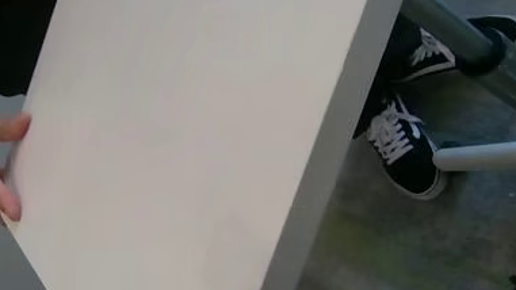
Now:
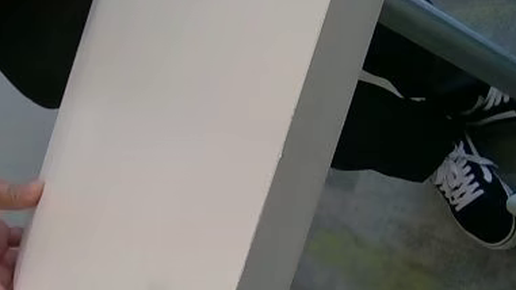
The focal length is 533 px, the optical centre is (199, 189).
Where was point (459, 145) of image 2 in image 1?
[391, 104]
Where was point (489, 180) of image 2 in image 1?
[417, 137]
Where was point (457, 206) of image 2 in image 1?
[388, 160]
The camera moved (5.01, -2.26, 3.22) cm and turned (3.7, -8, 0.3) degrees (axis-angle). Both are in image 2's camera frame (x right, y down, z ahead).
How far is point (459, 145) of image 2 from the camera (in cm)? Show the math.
In image 1: (391, 104)
Lens distortion: small
Corrected for the turn = (391, 104) rotated by (-3.7, 8, -0.3) degrees = (478, 134)
Shift in x = 478 - 459 = 19 px
Pixels from centre = 478 - 199 = 279 px
Depth = (focal length × move right - pixels from centre × move ahead) / shift = (533 × 5.01 - 279 × 3.22) / 19 = (2670.33 - 898.38) / 19 = 1771.95 / 19 = 93.3 cm
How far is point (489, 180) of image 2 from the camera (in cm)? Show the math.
In image 1: (417, 137)
Lens distortion: small
Corrected for the turn = (417, 137) rotated by (-3.7, 8, -0.3) degrees = (508, 168)
Shift in x = 508 - 489 = 19 px
Pixels from centre = 508 - 199 = 309 px
Depth = (focal length × move right - pixels from centre × move ahead) / shift = (533 × 5.01 - 309 × 3.22) / 19 = (2670.33 - 994.98) / 19 = 1675.35 / 19 = 88.2 cm
